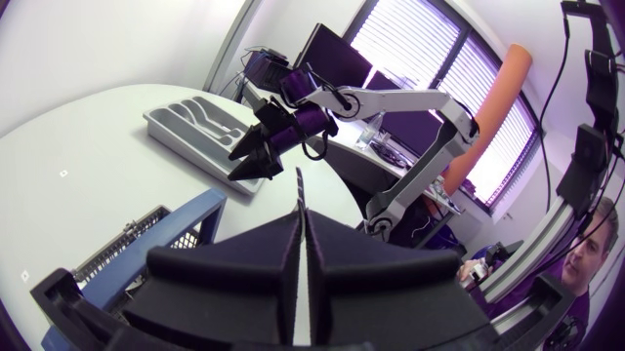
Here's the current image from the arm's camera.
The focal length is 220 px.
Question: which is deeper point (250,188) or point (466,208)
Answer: point (466,208)

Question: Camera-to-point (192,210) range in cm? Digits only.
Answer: 14.9

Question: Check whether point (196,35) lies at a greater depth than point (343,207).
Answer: Yes.

